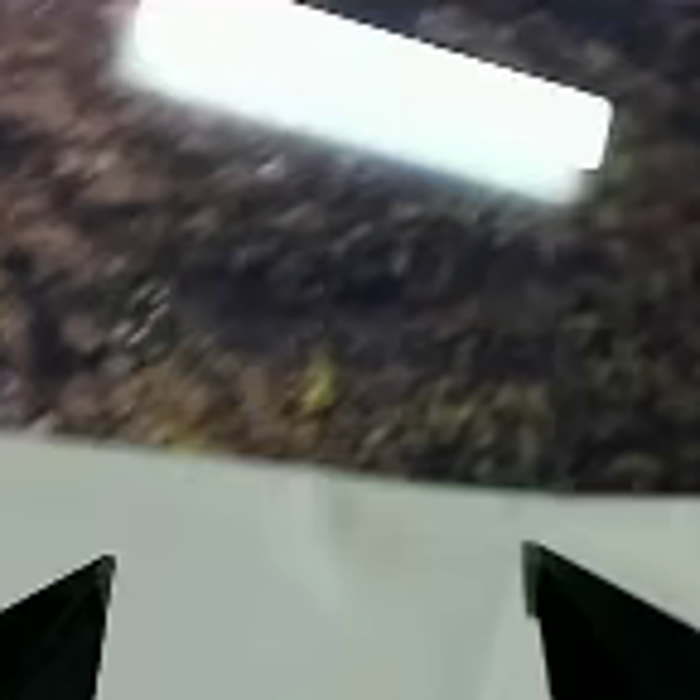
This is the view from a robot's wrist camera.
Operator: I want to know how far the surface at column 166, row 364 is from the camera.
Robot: 336 millimetres.
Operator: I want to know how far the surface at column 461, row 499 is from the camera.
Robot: 365 millimetres.
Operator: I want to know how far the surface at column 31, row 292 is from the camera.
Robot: 324 millimetres.
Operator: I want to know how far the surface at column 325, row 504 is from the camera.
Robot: 350 millimetres.
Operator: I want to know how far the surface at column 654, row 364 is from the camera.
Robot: 394 millimetres.
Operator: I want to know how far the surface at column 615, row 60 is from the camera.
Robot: 398 millimetres.
